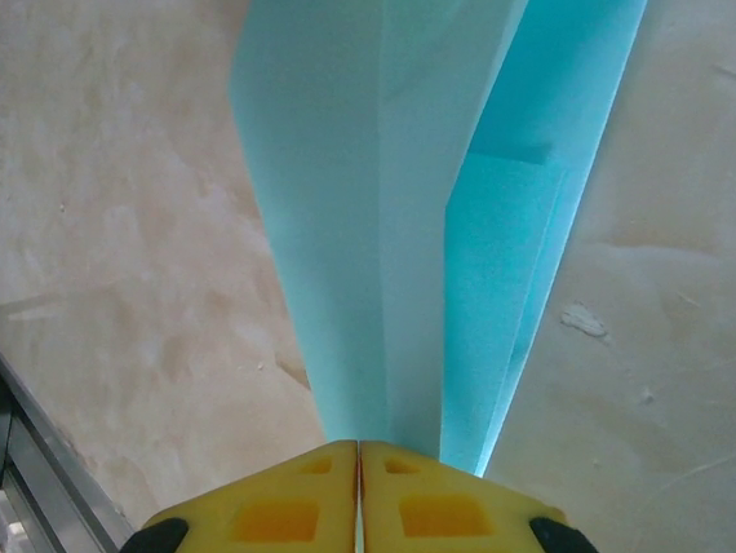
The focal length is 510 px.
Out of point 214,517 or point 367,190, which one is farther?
point 367,190

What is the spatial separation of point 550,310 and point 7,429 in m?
0.273

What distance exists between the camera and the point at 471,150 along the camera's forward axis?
0.095 metres

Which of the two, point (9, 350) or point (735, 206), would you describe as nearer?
point (735, 206)

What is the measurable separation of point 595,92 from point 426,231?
38mm

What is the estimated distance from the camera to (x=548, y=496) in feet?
0.283

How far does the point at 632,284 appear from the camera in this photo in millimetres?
79

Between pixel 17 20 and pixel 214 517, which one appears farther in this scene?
pixel 17 20

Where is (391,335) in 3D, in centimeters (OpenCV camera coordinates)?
(0.5, 1.2, 10.5)

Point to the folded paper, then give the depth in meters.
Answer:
(369,217), 0.110 meters

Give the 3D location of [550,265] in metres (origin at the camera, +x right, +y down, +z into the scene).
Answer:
(0.031, -0.002, 0.086)

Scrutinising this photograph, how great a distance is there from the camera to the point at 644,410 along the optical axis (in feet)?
0.254

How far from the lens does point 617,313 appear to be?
0.263 ft

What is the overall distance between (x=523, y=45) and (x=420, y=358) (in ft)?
0.198

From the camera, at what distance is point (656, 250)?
0.077m

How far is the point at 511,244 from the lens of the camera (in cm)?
9.0

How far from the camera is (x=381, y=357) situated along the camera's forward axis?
0.350 feet

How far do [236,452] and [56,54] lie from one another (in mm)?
196
